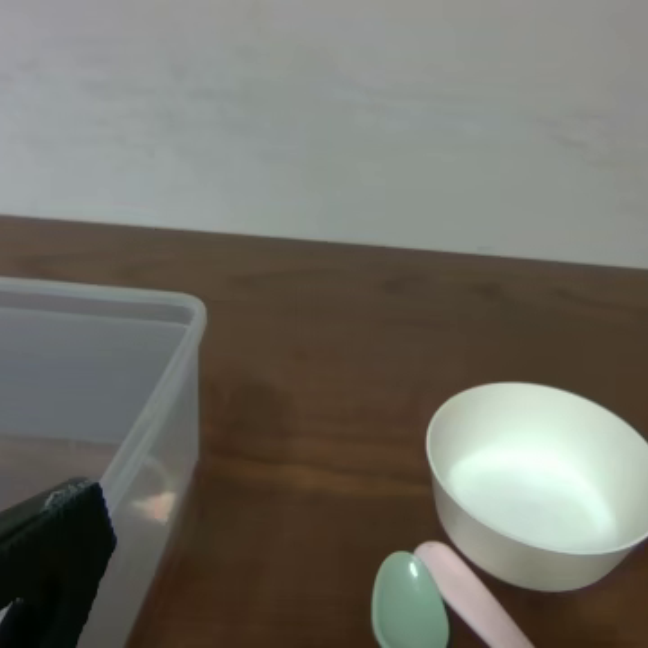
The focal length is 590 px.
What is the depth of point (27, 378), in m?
0.323
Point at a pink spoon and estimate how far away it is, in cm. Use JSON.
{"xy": [467, 594], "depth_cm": 27.1}
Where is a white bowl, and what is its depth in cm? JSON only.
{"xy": [551, 486], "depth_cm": 33.9}
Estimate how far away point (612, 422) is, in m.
0.324
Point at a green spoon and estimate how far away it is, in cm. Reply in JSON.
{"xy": [411, 621], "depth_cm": 25.7}
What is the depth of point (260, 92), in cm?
52.8
